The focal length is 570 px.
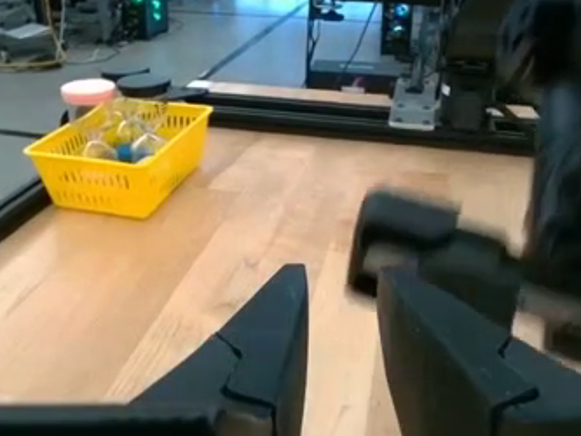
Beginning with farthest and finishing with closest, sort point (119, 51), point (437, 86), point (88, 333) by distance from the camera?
point (119, 51) > point (437, 86) > point (88, 333)

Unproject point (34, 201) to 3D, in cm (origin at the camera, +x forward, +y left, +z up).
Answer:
(48.0, 21.9, 1.4)

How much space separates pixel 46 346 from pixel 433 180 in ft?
1.21

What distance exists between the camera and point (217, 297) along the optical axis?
38.9 centimetres

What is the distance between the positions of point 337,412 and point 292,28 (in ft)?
14.81

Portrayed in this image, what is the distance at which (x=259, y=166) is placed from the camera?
573 mm

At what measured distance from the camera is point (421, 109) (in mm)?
661

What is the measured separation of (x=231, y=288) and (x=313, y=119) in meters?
0.30

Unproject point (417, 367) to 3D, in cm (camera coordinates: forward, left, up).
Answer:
(8.3, -1.8, -2.2)

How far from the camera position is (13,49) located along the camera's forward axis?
3870 mm

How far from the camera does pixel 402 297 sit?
3.57 inches

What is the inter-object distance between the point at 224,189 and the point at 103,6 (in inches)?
161.61

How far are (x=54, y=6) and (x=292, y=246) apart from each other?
4.58 metres

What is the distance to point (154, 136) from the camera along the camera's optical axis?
51.3 centimetres

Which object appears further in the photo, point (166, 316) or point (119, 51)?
point (119, 51)

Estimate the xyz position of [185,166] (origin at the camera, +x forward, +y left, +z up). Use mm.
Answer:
(534, 99, 49)

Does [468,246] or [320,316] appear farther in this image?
[320,316]

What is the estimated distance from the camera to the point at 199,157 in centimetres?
56.0

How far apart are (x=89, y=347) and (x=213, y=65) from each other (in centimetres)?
345.9

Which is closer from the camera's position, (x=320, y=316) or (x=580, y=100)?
(x=580, y=100)

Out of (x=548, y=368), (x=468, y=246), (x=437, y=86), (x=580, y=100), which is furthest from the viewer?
(x=437, y=86)

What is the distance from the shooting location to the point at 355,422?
298 millimetres

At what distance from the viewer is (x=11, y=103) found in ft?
10.70
